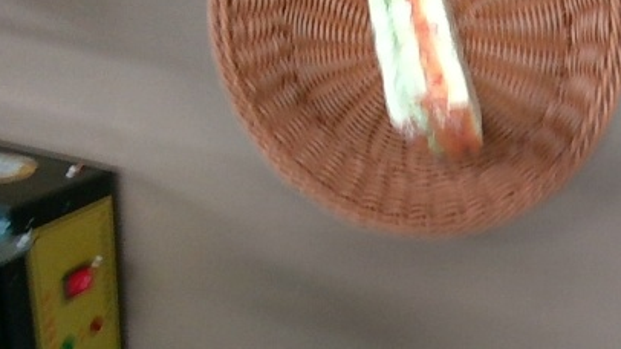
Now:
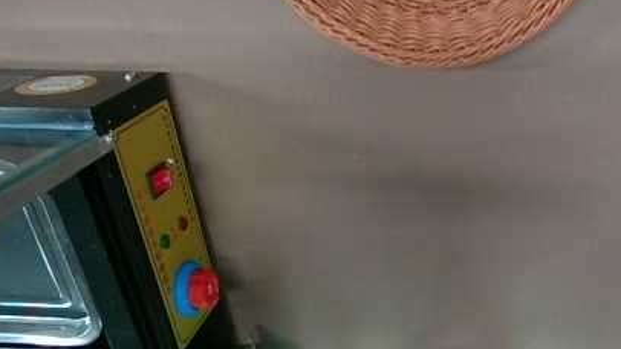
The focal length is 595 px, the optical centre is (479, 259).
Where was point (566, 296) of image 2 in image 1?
out of view
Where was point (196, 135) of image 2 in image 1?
[135, 234]
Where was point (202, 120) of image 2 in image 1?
[145, 221]
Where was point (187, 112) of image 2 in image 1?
[130, 210]
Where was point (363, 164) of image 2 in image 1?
[304, 297]
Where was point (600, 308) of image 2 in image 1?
out of view
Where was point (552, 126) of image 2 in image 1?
[506, 300]
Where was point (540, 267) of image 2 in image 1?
out of view
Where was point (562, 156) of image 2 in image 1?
[510, 331]
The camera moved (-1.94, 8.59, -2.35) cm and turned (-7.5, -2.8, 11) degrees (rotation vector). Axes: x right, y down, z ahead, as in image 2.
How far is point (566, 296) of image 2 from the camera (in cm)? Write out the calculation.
Match in image 1: out of view, so can't triangulate
Depth by eye ≈ 66.6 cm
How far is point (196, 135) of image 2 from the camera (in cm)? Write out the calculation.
Match in image 1: (135, 234)
Lens distortion: small
Without the rotation = (135, 234) rotated by (7.5, 2.8, -11) degrees = (165, 220)
Disparity in y = 220 − 135 = 85 px
Pixels from centre = 220 − 259 = -39 px
Depth = (focal length × move down − pixels from centre × move ahead) / disparity = (595 × 8.59 − (-39) × (-2.35)) / 85 = (5111.05 − 91.65) / 85 = 5019.4 / 85 = 59.1 cm
